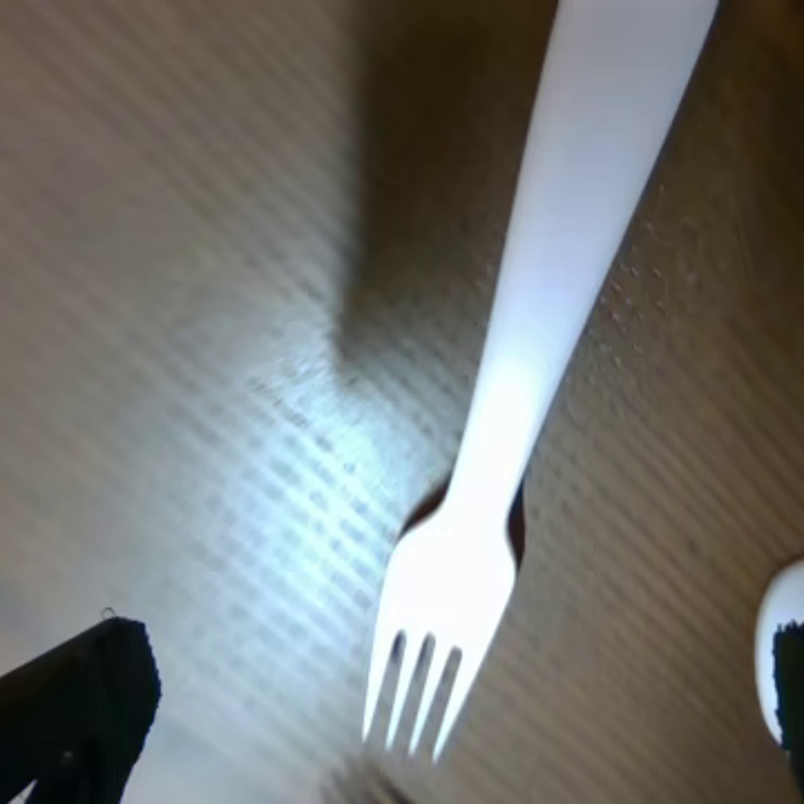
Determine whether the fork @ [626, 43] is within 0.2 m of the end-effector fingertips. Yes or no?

yes

